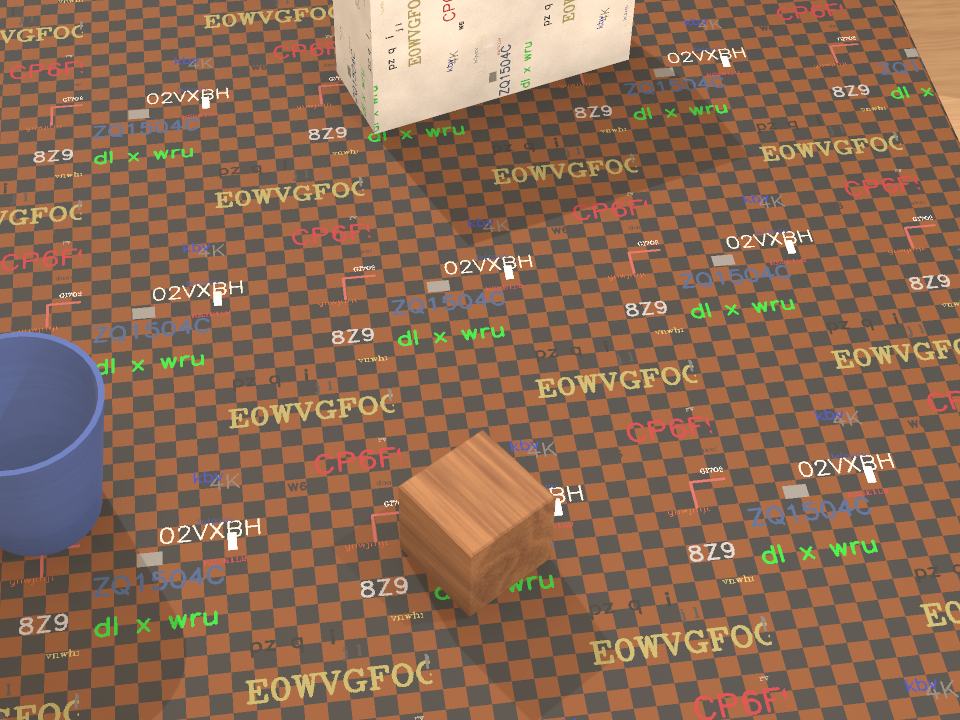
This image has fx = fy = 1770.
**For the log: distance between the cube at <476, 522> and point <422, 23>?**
33.6 cm

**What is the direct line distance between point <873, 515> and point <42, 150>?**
52.8 cm

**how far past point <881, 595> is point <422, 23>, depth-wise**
15.7 cm

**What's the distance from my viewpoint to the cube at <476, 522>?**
82.4 cm

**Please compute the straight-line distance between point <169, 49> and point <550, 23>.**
24.4 cm

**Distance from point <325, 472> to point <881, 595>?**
28.4 cm

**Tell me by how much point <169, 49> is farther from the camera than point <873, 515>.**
22.2 cm

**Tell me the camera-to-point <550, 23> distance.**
106.6 cm

